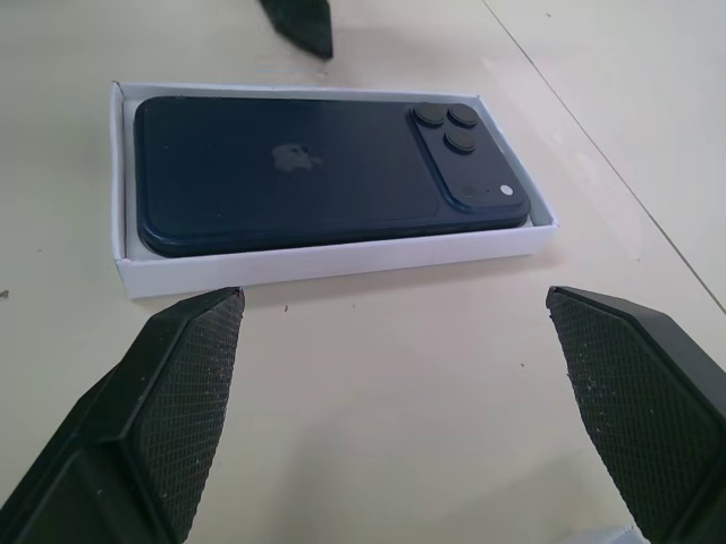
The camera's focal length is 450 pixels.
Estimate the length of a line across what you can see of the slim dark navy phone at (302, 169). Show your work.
True span ≈ 16.7 cm
Endpoints: (136, 178), (505, 159)
Span in the image = √((505 − 136)² + (178 − 159)²) = 369 px
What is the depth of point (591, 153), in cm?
28.4
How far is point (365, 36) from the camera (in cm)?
29.5
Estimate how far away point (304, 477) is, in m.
0.14
